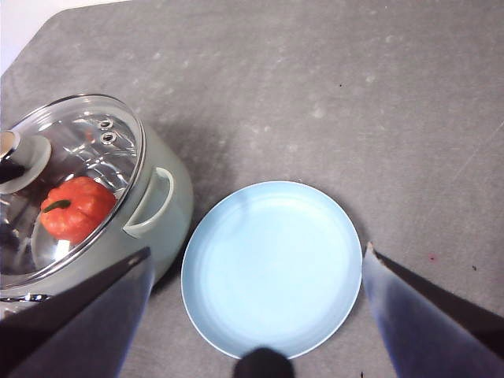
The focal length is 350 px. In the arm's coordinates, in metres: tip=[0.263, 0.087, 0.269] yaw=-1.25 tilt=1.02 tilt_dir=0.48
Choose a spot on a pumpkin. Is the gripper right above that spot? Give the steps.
Pumpkin: pixel (77, 209)
Spot straight below the gripper: (323, 371)
Gap right in the image ≈ -0.242 m
Gap up in the image ≈ 0.151 m
Image right, in the arm's axes = (cos(yaw), sin(yaw)) = (cos(-1.25), sin(-1.25)) = (0.315, -0.949)
Image up, in the arm's axes = (-sin(yaw), cos(yaw)) = (0.949, 0.315)
Move = gap right × image right + gap up × image up = -0.242 × (0.315, -0.949) + 0.151 × (0.949, 0.315) = (0.067, 0.277) m
New position = tip + move = (0.263, 0.087) + (0.067, 0.277) = (0.330, 0.364) m
Distance to move = √(0.067² + 0.277²) = 0.285 m
Lined up (within 0.02 m)? 0.285 ≥ 0.02, so no
